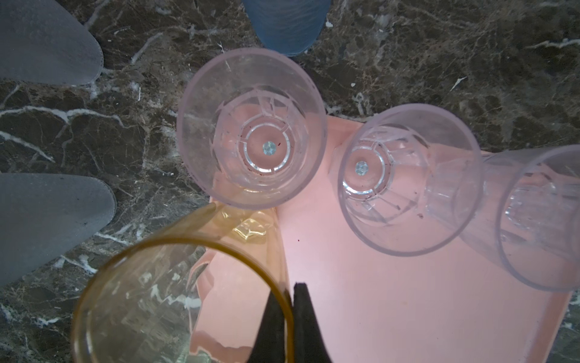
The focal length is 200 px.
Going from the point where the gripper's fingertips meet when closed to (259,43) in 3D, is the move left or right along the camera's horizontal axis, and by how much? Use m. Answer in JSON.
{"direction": "left", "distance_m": 0.028}

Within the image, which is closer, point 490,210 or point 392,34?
point 490,210

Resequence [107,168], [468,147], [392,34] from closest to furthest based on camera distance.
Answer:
[468,147] → [392,34] → [107,168]

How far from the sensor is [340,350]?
23.1 centimetres

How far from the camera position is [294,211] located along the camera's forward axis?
213mm

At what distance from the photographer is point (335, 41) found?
0.20 metres

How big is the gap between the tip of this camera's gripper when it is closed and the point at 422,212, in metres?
0.12

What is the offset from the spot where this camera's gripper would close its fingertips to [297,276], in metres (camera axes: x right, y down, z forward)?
(0.009, 0.047, 0.127)

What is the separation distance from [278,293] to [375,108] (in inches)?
7.36

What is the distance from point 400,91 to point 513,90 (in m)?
0.11

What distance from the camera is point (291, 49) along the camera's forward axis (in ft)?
0.60

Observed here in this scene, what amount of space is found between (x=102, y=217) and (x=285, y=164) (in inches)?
7.29

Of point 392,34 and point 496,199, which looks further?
point 392,34

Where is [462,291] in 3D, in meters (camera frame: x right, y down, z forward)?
(0.187, 0.114, 0.221)

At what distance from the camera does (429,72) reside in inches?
7.79

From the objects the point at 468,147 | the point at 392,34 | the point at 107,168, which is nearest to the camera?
the point at 468,147

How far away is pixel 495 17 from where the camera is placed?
0.626ft

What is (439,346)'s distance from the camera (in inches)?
9.01

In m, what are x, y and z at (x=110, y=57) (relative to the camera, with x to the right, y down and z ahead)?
(-0.177, -0.113, 0.200)

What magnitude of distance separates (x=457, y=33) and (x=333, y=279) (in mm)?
259

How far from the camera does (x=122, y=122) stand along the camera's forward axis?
0.21 meters

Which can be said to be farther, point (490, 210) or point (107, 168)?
point (107, 168)

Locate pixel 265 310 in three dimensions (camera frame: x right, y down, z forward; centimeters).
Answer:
(-0.9, 4.7, 7.8)

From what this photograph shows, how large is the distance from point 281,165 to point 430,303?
0.22m

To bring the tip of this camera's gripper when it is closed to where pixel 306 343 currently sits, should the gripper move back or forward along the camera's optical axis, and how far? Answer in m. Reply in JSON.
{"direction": "back", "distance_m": 0.033}

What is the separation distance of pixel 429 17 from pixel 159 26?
258 mm

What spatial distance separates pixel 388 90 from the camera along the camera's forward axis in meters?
0.20
